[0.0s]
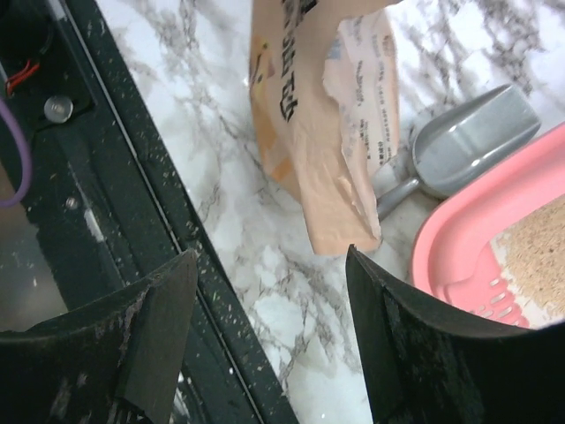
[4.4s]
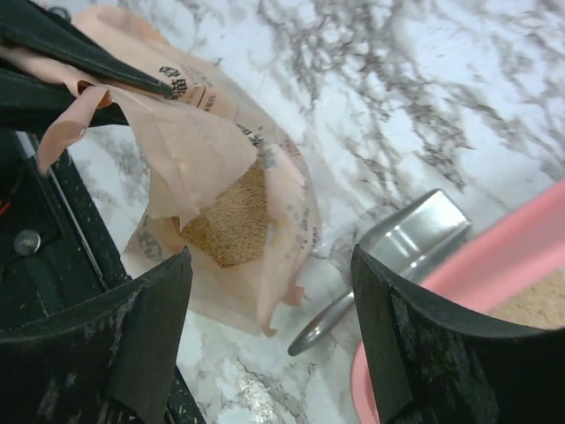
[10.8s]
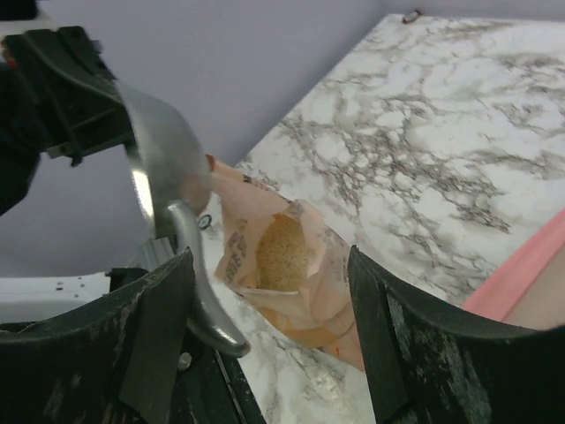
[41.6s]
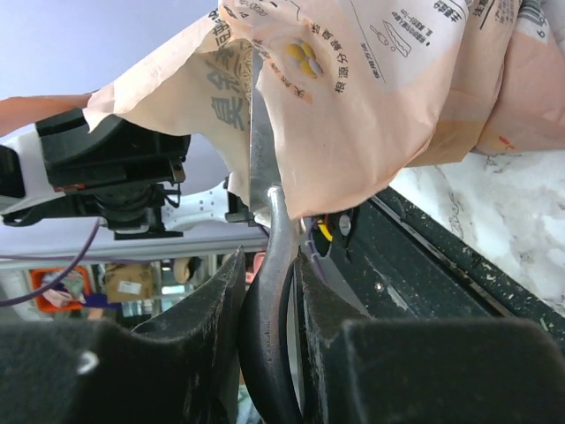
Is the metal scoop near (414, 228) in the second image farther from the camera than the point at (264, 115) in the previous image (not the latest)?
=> No
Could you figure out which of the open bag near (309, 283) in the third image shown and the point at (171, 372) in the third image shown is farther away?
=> The open bag near (309, 283) in the third image shown
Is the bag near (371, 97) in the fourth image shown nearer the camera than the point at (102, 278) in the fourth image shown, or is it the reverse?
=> The bag near (371, 97) in the fourth image shown
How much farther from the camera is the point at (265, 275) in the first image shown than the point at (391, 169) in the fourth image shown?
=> 215 mm
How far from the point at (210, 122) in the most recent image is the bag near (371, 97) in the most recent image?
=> About 100 mm
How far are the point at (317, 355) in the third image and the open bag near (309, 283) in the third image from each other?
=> About 192 mm
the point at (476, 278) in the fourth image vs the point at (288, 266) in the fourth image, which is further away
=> The point at (476, 278) in the fourth image
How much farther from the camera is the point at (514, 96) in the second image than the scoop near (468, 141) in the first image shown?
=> 65 mm
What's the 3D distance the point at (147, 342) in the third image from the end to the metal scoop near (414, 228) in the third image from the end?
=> About 346 mm
